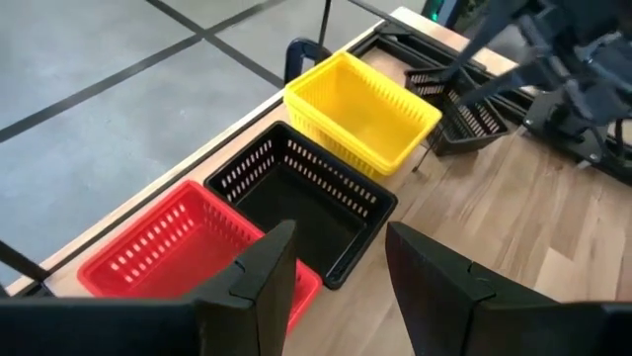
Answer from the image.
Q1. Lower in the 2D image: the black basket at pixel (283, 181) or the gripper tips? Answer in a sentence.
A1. The gripper tips are lower in the 2D image.

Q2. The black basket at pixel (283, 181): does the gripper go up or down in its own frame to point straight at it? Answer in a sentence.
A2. To aim directly at the black basket at pixel (283, 181), the end effector must shift, in its own frame, down.

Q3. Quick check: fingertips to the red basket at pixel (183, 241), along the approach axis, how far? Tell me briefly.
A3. About 0.204 m along the axis.

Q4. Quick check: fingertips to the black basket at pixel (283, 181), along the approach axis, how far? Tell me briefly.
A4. About 0.297 m along the axis.

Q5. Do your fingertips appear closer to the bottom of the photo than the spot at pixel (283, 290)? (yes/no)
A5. No.

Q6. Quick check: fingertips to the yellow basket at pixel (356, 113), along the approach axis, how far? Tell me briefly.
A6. About 0.352 m along the axis.

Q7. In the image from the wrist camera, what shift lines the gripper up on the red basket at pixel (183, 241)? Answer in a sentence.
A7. I'd say 0.157 m to the left and 0.124 m down.

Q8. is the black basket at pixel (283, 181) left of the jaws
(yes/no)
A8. Yes.

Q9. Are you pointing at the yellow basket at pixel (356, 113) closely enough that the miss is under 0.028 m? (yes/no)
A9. No.

